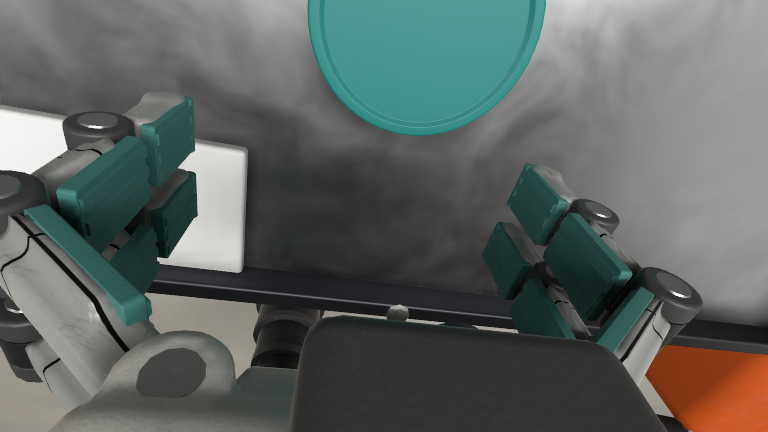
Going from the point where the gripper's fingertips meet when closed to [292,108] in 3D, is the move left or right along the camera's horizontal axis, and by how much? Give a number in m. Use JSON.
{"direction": "left", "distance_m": 0.043}

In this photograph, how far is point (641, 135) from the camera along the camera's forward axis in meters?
0.245

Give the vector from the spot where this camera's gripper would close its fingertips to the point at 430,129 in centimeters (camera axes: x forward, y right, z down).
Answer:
(4.6, 3.3, -3.3)

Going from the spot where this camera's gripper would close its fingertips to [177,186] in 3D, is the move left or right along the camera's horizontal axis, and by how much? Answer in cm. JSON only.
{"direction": "left", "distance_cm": 6.1}

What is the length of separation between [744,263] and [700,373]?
3.817 feet

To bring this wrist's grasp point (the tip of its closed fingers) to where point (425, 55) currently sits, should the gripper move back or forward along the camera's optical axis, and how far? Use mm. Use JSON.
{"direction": "forward", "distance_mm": 27}

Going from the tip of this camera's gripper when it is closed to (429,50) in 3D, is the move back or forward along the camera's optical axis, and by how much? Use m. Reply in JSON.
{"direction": "forward", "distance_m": 0.026}

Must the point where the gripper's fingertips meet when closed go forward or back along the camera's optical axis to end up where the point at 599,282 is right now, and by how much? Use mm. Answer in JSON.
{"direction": "back", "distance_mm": 45}

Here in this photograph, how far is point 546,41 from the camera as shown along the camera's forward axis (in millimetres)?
209

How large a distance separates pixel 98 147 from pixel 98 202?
14 mm

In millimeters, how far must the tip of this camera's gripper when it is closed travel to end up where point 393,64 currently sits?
67

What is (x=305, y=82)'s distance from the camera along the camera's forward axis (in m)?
0.211

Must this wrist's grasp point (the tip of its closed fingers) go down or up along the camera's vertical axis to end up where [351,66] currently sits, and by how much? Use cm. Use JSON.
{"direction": "up", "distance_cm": 5.8}

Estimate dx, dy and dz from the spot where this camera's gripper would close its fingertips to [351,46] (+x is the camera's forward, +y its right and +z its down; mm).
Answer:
(22, -5, -65)

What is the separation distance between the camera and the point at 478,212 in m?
0.270

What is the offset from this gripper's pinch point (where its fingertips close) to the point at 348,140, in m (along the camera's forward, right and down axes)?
(0.083, -0.012, -0.035)

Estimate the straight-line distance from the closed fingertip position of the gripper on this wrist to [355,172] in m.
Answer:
0.098

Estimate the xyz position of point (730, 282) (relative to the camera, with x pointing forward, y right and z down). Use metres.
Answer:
(0.332, 0.301, 0.058)

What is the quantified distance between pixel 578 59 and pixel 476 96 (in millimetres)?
75

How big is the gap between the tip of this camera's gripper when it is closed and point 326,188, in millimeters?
105
